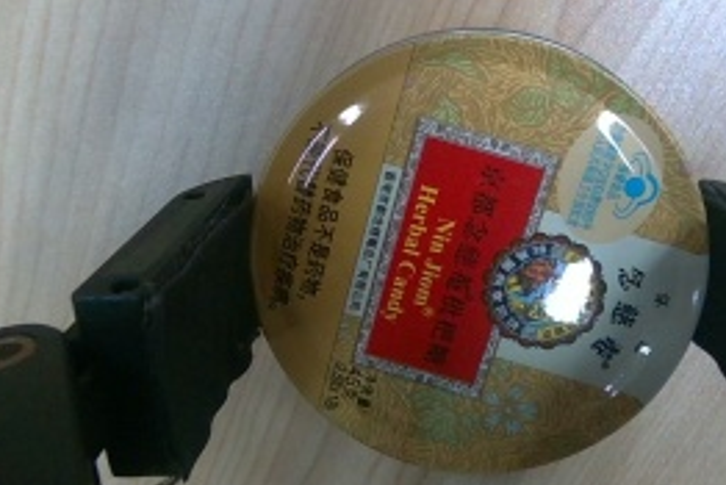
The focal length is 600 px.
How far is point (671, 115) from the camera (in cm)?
11.2
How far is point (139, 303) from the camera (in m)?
0.064
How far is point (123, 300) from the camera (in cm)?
6.4
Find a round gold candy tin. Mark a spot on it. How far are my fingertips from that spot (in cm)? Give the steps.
Where the fingertips would meet: at (467, 237), depth: about 11.4 cm
Round gold candy tin: at (483, 261), depth: about 8.5 cm
Forward = object depth - fingertip depth = 8.5 - 11.4 = -2.9 cm
Right of the fingertips: about 0.0 cm
Down from the fingertips: about 0.2 cm
Distance = sqrt(forward^2 + right^2 + down^2) = sqrt((-2.9)^2 + 0.0^2 + 0.2^2) = 2.9 cm
